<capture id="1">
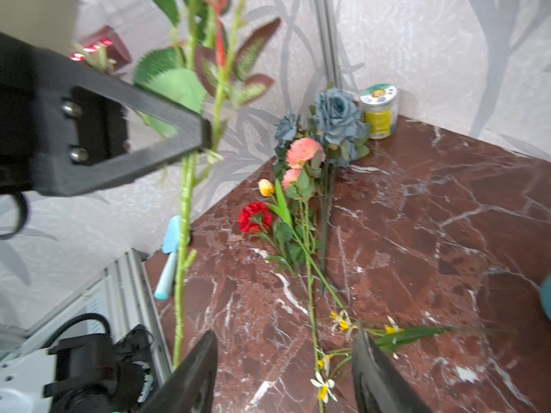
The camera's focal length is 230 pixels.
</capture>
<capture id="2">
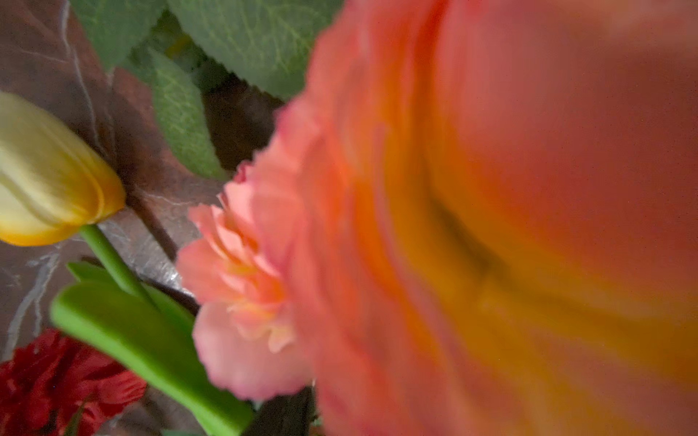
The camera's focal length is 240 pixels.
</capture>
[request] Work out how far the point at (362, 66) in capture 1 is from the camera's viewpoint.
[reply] 24 in.
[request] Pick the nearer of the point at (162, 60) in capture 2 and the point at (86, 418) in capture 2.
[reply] The point at (162, 60) in capture 2.
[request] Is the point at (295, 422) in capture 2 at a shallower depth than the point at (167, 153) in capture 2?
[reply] Yes.
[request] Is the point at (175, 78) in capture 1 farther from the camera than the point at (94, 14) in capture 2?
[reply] Yes.
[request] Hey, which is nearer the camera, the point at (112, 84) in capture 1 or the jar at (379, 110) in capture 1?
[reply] The point at (112, 84) in capture 1.
